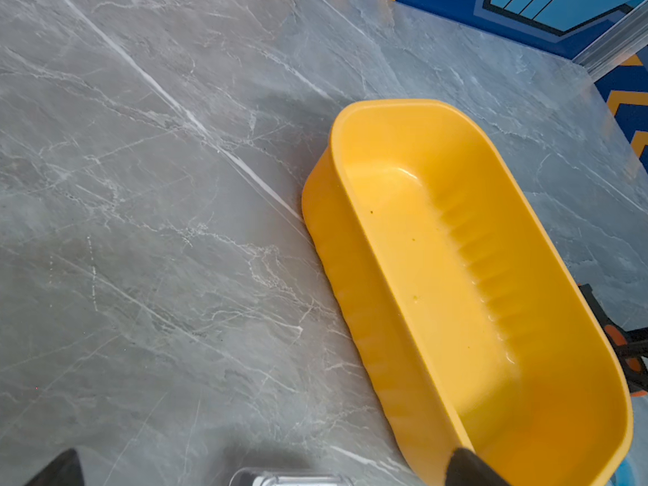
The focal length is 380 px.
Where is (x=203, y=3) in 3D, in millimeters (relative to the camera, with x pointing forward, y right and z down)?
(313, -104, -189)

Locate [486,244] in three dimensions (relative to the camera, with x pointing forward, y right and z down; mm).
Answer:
(329, 128, 2)

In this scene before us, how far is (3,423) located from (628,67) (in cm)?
96.1

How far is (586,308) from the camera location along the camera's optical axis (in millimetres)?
290

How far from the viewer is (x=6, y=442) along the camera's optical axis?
141 millimetres

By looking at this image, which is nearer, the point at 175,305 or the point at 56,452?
the point at 56,452

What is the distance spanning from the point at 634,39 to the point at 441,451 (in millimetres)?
813

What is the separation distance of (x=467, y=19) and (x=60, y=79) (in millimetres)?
577

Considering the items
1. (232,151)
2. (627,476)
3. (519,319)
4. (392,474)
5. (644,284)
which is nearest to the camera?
(392,474)

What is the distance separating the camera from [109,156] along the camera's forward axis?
0.216 meters

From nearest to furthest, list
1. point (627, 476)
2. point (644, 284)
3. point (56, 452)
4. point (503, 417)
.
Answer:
point (56, 452) → point (503, 417) → point (627, 476) → point (644, 284)

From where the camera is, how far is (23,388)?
5.94 inches

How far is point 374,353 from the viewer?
23.1 cm

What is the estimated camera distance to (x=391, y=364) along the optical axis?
0.220 m

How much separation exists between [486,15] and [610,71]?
0.311 metres

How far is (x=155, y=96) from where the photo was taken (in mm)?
251

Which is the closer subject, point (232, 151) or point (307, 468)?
point (307, 468)

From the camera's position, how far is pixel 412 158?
0.336 meters

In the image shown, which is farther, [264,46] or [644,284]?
[644,284]

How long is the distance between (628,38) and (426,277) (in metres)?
0.690

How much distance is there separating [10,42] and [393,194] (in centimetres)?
28.9

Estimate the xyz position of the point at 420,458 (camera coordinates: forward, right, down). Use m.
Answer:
(0.220, 0.053, 0.115)

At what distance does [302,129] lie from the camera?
31.3cm
